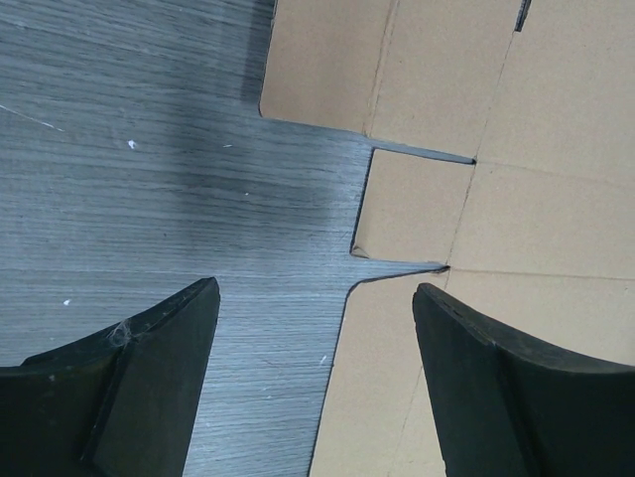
The depth gap between point column 291, row 19 and the farther point column 281, row 310 is 1.7 in.
Comparing point column 185, row 313 and point column 260, row 208, the smaller distance from the camera belongs to point column 185, row 313.
Measured from the camera, point column 110, row 293 is 6.6 in away.
As far as I can tell, point column 245, row 291 is 7.3 in from the camera.
Measured from the camera, point column 287, row 228 is 7.1 in away.
